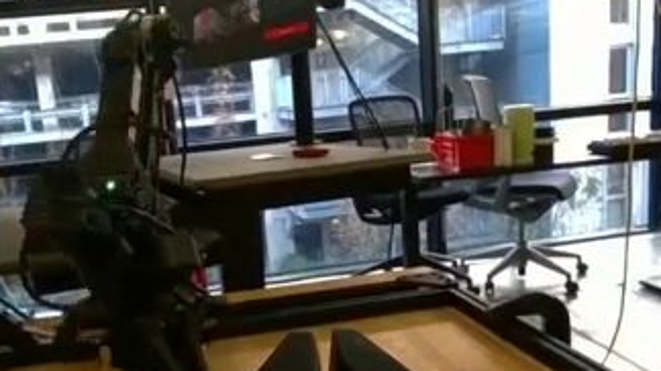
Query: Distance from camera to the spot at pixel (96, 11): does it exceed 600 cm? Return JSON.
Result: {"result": false}
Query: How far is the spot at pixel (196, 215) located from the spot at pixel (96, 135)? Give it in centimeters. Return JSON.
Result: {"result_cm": 46}
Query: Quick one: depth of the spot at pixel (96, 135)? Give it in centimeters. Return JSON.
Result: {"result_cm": 66}
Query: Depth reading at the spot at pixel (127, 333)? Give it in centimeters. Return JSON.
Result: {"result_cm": 55}
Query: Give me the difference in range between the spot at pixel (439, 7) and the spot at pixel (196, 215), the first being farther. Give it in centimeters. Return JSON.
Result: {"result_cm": 267}
